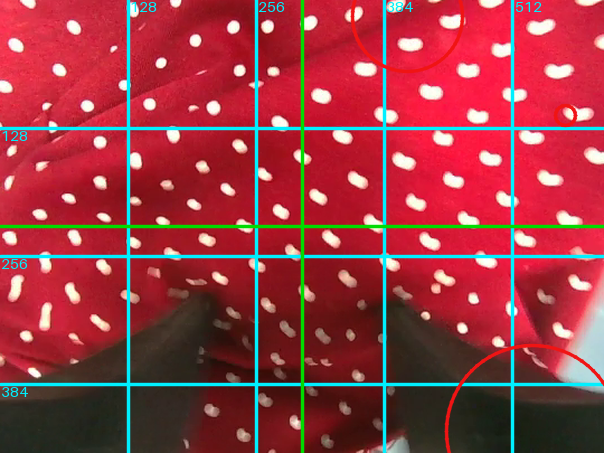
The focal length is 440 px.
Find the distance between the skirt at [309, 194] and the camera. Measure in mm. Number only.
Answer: 118
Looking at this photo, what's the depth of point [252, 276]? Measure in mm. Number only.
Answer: 127
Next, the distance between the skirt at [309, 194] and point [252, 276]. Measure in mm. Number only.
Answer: 30
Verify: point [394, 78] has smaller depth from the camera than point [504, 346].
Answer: Yes.
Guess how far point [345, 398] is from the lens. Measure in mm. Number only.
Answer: 135
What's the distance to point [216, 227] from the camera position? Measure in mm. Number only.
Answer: 124
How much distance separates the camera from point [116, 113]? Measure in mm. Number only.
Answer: 120
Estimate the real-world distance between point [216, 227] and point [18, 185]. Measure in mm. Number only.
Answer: 58
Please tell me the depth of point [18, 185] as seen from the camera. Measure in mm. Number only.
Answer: 124
